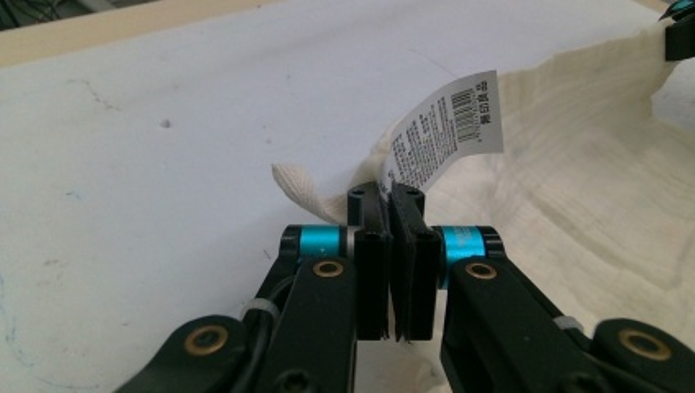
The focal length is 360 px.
The distance from the camera to the spot at [176, 77] is two hundred twenty-six millimetres.
From where the picture was taken, the spot at [630, 290] is about one hundred seventy-six millimetres away.
Depth-wise, of the spot at [345, 89] and the spot at [628, 20], the nearer is the spot at [345, 89].
The distance between the lens and the spot at [371, 108] is two hundred thirty-four millimetres.
The distance of the spot at [340, 284] from the spot at [371, 108] is about one hundred eighty-four millimetres.
